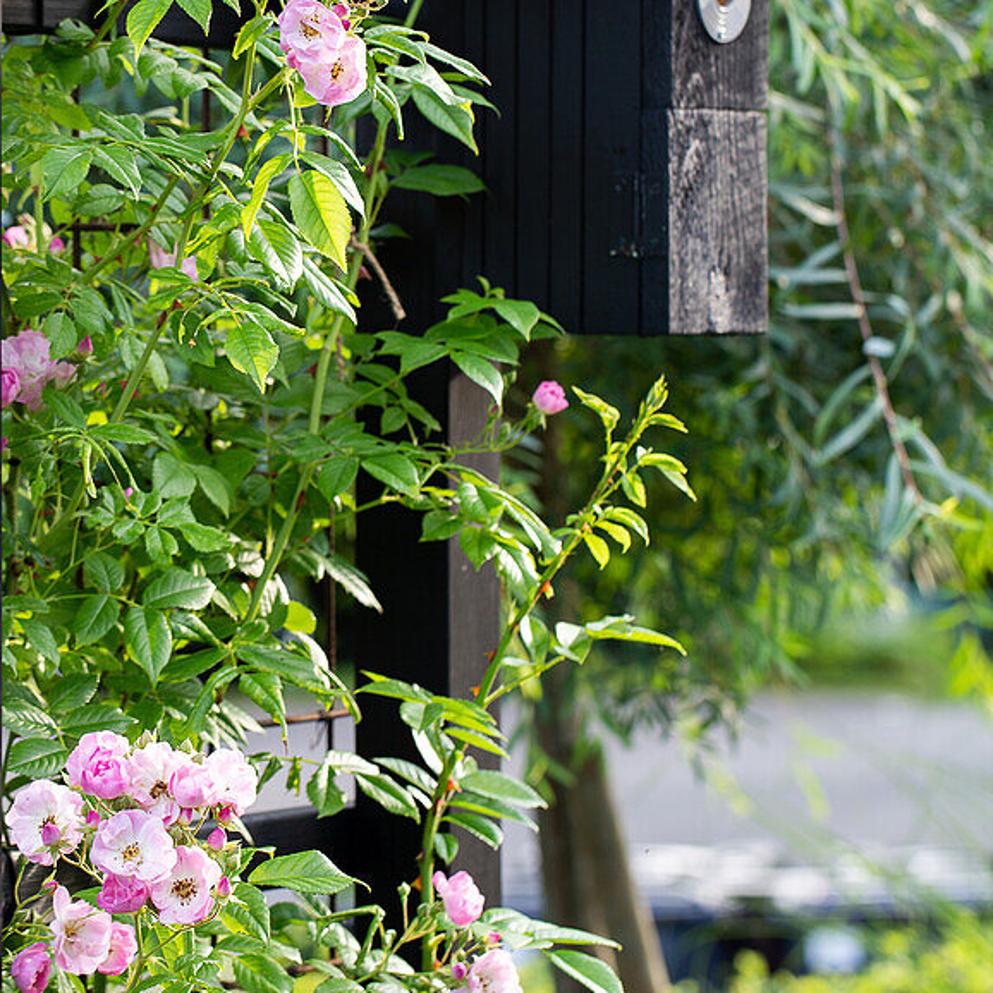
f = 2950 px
The cluster of pink roses seen at (127, 846), length end to end?
=> 0.5 ft
Find the distance between the wooden birdhouse seen at (631, 57) and the camera.
=> 5.2 ft
How far does the cluster of pink roses seen at (127, 846) lie from the point of view of this shot?
=> 4.2 ft
